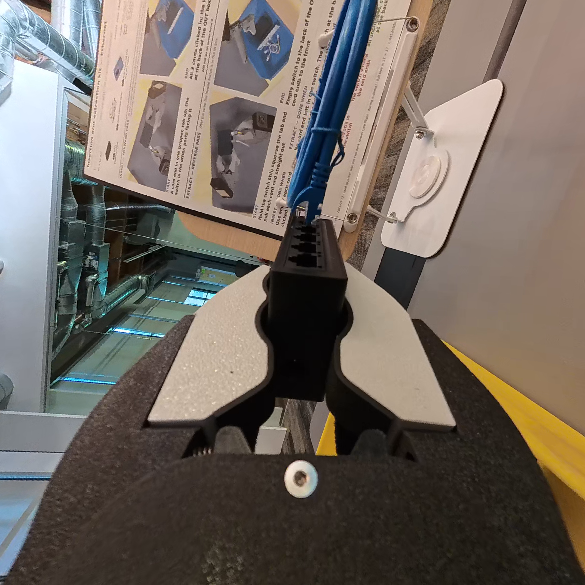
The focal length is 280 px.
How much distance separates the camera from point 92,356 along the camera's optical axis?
4.349 metres

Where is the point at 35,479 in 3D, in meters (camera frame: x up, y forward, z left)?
(-1.644, 2.578, 2.250)

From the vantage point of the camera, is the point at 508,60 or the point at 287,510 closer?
the point at 287,510

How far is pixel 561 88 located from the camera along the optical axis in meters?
0.243

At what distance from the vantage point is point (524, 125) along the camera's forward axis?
272 millimetres

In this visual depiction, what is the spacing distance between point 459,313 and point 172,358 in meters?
0.322

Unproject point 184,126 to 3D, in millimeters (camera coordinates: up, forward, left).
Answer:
(203, 338, 131)

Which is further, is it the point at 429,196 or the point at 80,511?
the point at 429,196

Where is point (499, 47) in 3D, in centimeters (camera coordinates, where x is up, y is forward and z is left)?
(30.6, 32.3, -25.9)

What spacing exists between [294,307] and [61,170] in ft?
9.896

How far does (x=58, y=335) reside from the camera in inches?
130.49

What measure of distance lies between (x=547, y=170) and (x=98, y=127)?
574 mm

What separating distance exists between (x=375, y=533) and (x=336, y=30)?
190 millimetres

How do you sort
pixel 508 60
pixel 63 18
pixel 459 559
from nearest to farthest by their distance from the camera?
pixel 459 559, pixel 508 60, pixel 63 18

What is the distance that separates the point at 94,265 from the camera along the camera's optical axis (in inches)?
152.82

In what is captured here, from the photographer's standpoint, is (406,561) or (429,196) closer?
(406,561)

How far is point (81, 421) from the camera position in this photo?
2719 mm

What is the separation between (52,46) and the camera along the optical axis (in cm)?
210.4

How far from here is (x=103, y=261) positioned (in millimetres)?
4080

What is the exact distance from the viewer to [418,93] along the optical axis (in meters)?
1.777

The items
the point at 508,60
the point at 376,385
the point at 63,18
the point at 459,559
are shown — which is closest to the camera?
the point at 459,559

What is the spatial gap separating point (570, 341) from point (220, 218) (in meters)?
0.363

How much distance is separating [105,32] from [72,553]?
0.595 m
